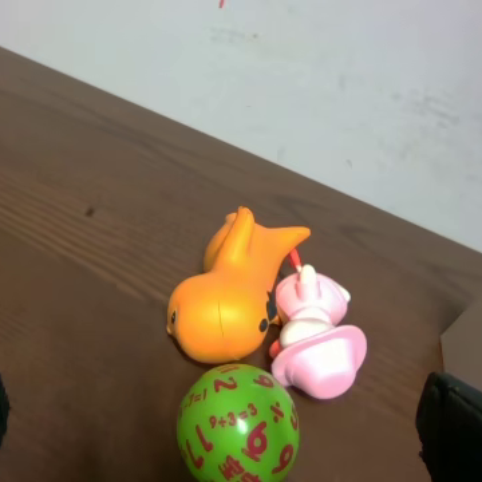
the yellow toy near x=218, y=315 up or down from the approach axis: down
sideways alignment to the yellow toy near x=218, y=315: 0.008 m right
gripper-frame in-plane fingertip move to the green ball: 0.017 m right, 0.106 m down
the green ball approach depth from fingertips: 0.077 m
